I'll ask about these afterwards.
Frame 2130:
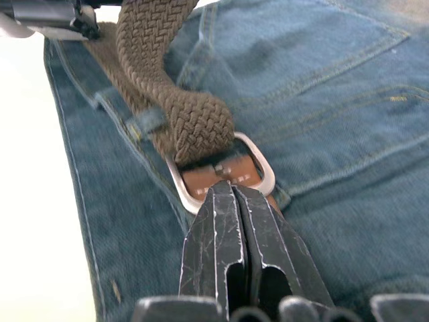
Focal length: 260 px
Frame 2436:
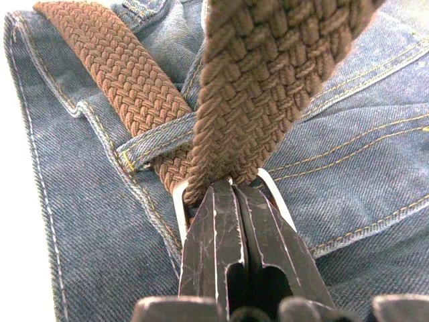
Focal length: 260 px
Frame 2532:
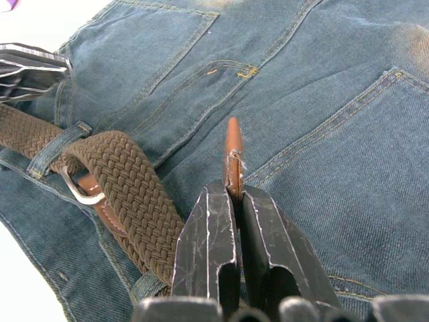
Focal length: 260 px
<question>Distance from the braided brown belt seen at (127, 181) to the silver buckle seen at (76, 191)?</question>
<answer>4.5cm</answer>
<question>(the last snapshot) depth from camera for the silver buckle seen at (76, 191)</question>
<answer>16.8cm</answer>
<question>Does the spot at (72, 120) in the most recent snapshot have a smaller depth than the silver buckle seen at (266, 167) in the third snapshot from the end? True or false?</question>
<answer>false</answer>
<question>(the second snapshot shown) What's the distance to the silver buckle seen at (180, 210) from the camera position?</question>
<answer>10.2cm</answer>
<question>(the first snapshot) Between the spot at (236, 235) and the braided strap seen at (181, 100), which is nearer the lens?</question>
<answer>the spot at (236, 235)</answer>
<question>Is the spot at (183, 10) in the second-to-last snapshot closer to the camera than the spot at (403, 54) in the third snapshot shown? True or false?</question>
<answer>true</answer>
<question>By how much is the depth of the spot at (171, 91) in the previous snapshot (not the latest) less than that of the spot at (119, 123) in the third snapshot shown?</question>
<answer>8.8cm</answer>
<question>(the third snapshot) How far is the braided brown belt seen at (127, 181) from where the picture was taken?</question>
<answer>14.9cm</answer>
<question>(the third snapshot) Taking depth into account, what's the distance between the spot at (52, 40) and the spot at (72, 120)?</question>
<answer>16.8cm</answer>
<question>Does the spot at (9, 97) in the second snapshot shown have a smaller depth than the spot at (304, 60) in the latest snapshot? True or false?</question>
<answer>true</answer>
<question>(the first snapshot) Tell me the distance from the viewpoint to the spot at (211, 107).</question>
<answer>12.4cm</answer>
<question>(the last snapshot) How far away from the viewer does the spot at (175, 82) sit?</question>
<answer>23.6cm</answer>
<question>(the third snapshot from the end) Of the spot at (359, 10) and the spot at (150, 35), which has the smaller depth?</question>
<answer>the spot at (150, 35)</answer>
